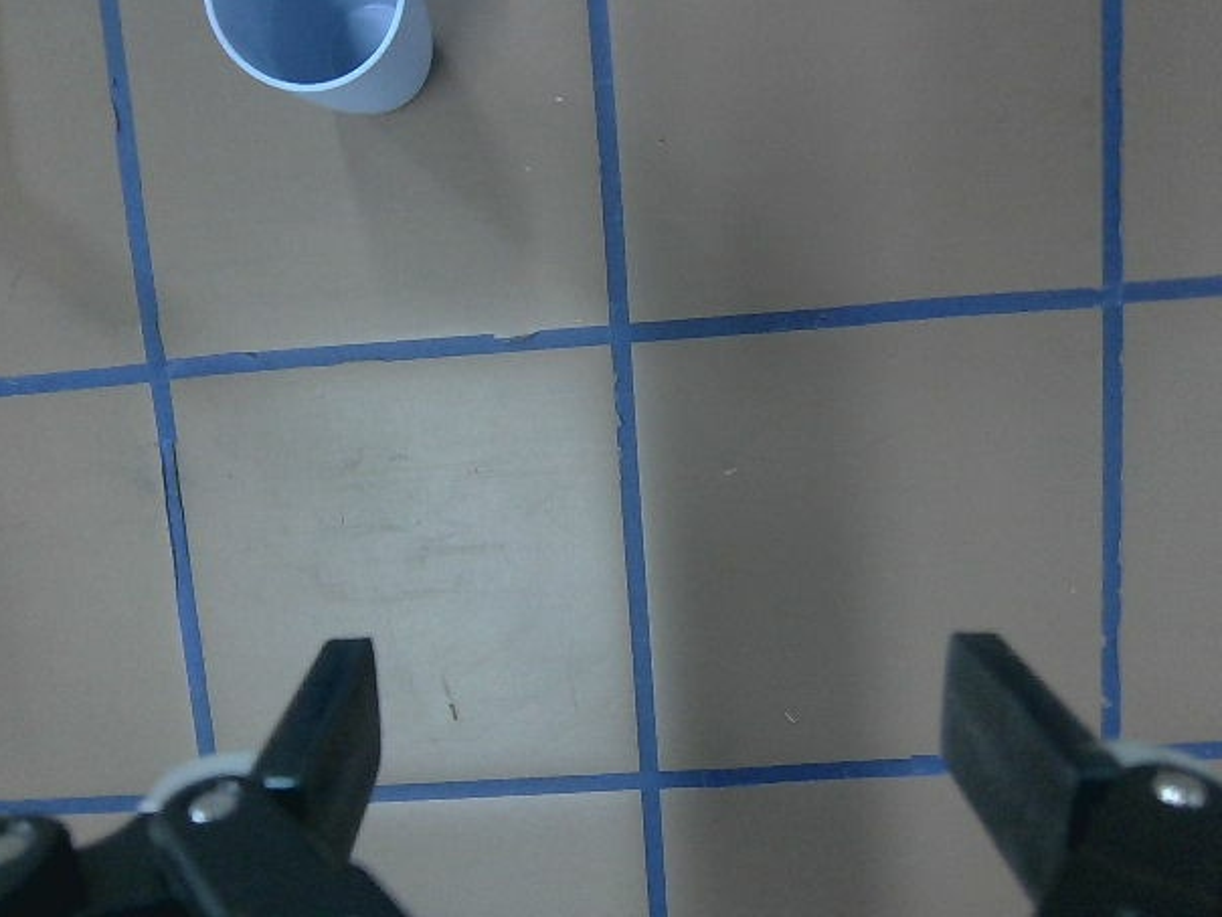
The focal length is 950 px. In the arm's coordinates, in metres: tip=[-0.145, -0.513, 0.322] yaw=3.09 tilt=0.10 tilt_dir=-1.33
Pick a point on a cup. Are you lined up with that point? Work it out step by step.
Cup: at (324, 21)
Where the gripper would land: (647, 434)
Gap right in the picture ≈ -0.153 m
Gap up in the picture ≈ 0.200 m
Picture right, in the arm's axes = (cos(yaw), sin(yaw)) = (cos(3.09), sin(3.09)) = (-0.999, 0.052)
Picture up, in the arm's axes = (-sin(yaw), cos(yaw)) = (-0.052, -0.999)
Move = gap right · picture right + gap up · picture up = -0.153 · (-0.999, 0.052) + 0.200 · (-0.052, -0.999) = (0.142, -0.208) m
Goal = tip + move = (-0.145, -0.513) + (0.142, -0.208) = (-0.003, -0.721) m
Distance to move = √(0.142² + (-0.208)²) = 0.252 m
Lined up (within 0.02 m)? 0.252 ≥ 0.02, so no
